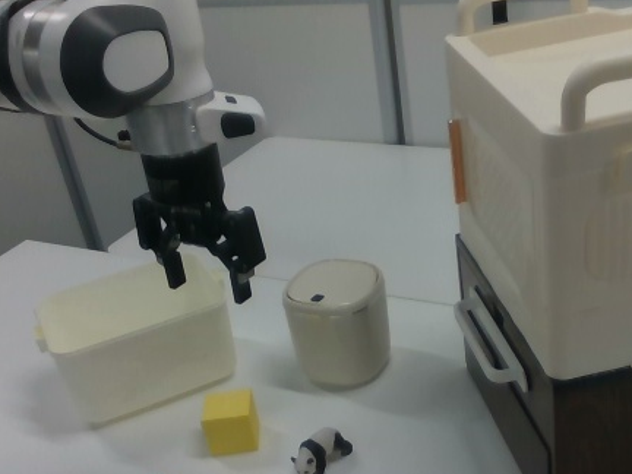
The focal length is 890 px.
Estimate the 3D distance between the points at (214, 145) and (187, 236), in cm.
9.8
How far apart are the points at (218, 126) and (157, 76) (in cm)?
9.2
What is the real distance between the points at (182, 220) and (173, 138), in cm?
10.4
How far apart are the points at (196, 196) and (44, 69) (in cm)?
19.2
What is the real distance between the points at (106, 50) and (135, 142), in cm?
13.7
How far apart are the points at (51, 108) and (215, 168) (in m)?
0.171
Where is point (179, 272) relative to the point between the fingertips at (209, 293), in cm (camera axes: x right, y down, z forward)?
-3.6, -2.3, 1.6
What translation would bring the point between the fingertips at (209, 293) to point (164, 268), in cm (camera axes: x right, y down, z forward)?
-4.9, -2.7, 0.2
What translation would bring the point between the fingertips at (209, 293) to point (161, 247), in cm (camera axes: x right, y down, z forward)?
-4.9, -4.7, -1.4
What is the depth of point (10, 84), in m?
0.745
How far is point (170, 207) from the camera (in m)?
0.867
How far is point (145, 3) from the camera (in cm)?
75.3
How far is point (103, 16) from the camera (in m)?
0.714
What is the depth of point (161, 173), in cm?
84.9
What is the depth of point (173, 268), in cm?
96.2
